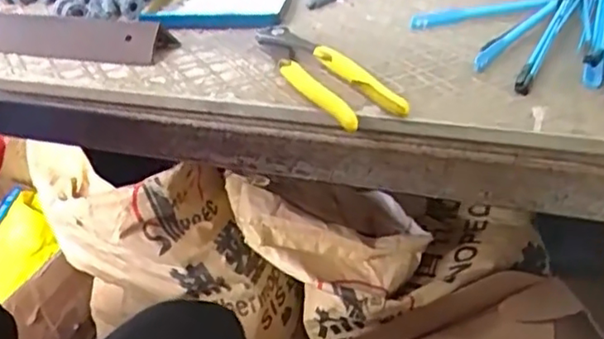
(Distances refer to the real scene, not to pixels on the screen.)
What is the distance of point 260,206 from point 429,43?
29.3 cm

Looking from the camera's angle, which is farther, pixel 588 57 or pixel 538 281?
pixel 538 281

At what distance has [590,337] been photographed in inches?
23.15

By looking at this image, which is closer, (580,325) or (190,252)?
(580,325)

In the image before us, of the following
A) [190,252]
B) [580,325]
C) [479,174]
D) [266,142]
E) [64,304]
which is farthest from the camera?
[64,304]

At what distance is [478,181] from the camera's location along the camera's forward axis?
0.388 meters

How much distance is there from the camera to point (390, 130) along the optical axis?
387 mm

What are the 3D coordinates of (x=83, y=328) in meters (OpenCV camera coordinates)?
(-0.454, 0.332, 1.285)

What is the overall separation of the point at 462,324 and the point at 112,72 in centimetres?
49.5

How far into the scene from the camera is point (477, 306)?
0.694m

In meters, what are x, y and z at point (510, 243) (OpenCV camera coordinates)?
(0.236, 0.084, 0.699)

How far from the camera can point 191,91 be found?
425 millimetres

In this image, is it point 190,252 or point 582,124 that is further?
point 190,252

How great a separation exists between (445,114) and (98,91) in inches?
9.77

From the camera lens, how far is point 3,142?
1.455 m

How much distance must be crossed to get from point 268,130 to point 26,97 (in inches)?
7.77

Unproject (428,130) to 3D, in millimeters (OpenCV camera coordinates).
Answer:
(77, -24, 379)

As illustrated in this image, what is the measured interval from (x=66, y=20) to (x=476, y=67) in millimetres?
336

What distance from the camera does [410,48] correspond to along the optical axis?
487 millimetres

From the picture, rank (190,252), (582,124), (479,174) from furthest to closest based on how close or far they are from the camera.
(190,252)
(479,174)
(582,124)

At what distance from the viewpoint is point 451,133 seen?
0.376 m

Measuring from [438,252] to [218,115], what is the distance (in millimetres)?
409

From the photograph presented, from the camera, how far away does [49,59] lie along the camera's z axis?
1.594ft
